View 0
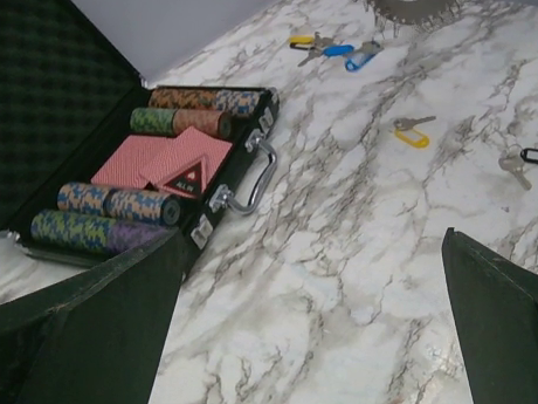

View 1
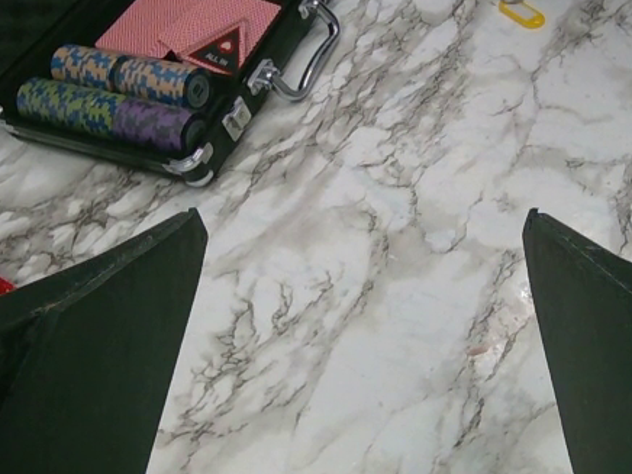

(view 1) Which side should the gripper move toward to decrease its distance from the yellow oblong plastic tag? right
